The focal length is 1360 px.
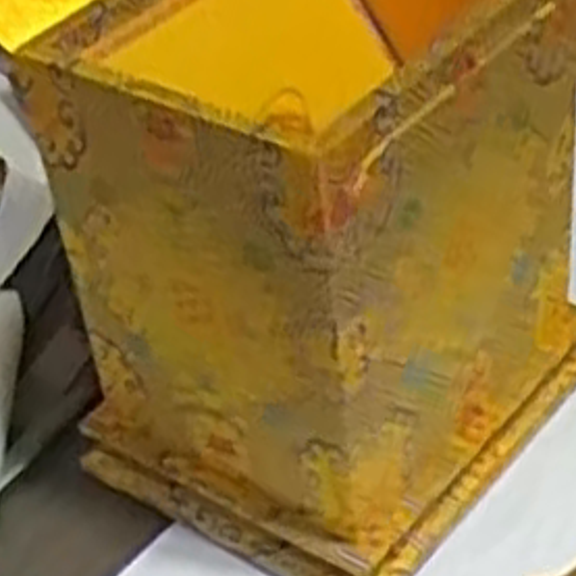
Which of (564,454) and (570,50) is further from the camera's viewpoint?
(570,50)

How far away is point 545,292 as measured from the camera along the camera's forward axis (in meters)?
0.618

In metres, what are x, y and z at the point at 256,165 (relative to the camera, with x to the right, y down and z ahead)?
(-0.010, -0.041, 0.462)

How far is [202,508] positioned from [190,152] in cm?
19.1

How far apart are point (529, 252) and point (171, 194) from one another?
0.572 ft

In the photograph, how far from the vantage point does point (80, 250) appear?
566 mm

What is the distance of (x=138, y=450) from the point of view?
619mm

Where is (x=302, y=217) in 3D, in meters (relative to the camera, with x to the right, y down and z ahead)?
(0.005, -0.023, 0.461)

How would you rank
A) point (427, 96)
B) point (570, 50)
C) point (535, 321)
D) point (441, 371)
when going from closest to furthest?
point (427, 96), point (441, 371), point (535, 321), point (570, 50)

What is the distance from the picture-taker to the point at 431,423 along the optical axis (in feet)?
1.889

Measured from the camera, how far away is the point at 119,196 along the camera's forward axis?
20.71 inches

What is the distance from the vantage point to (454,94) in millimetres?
495

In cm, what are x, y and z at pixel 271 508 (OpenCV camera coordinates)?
(-0.7, 9.4, 57.8)

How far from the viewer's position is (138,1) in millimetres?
548

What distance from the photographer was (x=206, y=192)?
488mm

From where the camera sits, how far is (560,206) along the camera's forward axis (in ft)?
1.989

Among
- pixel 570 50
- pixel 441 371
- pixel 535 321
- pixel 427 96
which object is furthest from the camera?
pixel 570 50

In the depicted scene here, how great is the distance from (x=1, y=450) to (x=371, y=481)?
0.623ft

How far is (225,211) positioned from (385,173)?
5.8 cm

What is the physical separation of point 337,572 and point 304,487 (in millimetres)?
40

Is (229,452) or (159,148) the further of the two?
(229,452)

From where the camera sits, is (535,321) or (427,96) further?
(535,321)

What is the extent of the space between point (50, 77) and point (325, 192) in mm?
125
